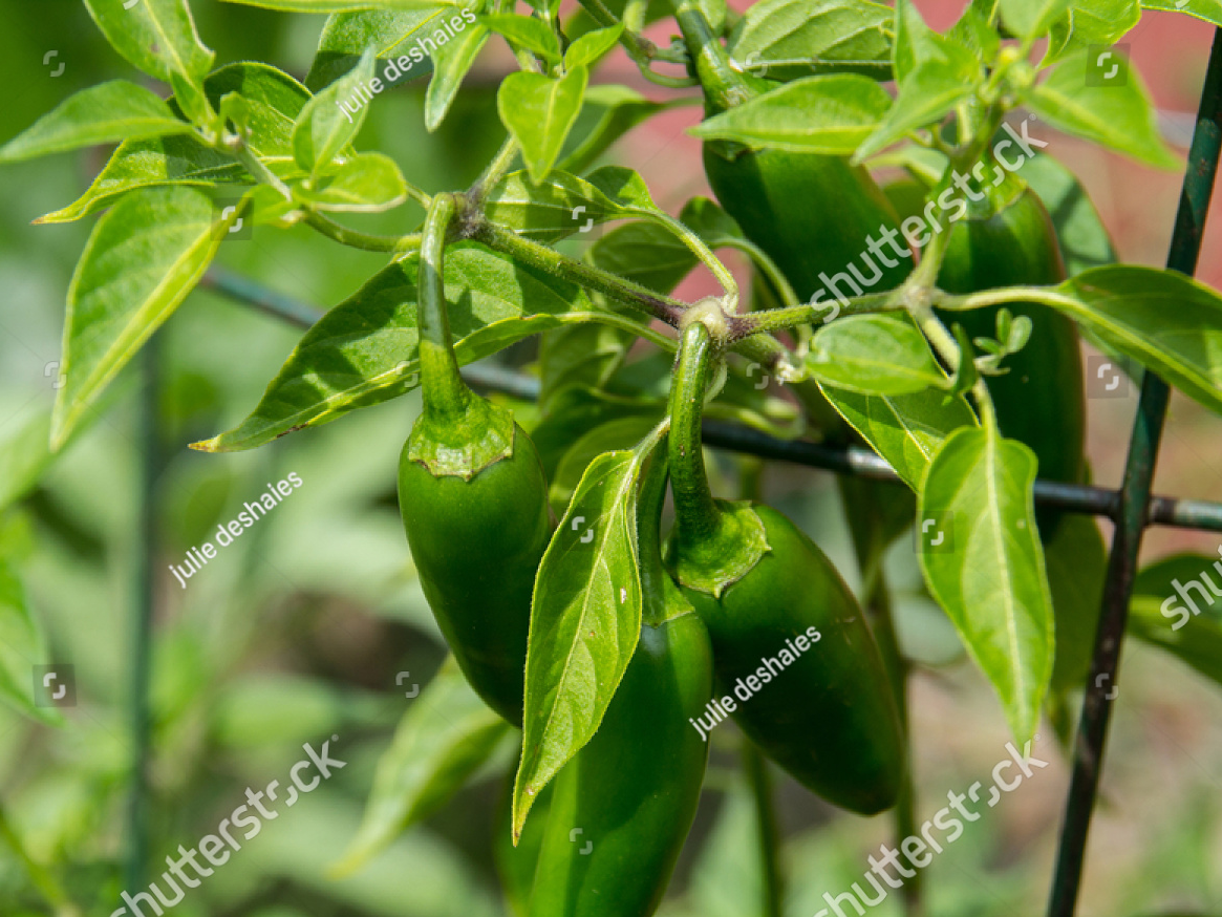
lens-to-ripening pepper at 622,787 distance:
34.0 centimetres
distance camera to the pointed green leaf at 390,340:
33.8 centimetres
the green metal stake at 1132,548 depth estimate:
36.6 centimetres
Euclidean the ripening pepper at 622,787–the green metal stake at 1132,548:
10.4 centimetres
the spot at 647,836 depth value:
34.3 centimetres
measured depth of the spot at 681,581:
34.0 centimetres
